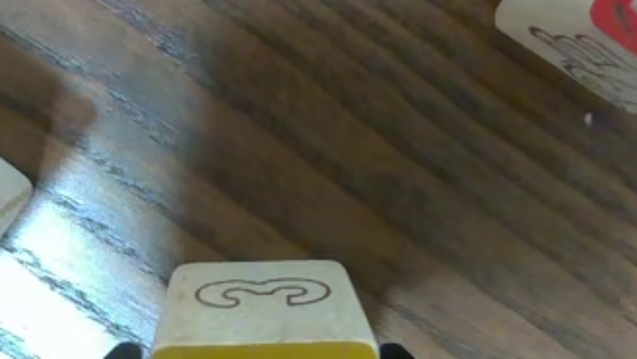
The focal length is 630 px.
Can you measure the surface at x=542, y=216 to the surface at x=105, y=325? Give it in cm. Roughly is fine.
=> 8 centimeters
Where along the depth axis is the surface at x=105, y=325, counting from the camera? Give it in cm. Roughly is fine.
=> 11 centimeters
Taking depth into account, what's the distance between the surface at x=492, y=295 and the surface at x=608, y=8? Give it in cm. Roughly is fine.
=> 6 centimeters
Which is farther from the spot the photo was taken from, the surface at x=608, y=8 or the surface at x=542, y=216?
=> the surface at x=542, y=216
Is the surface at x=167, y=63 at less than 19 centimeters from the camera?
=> yes
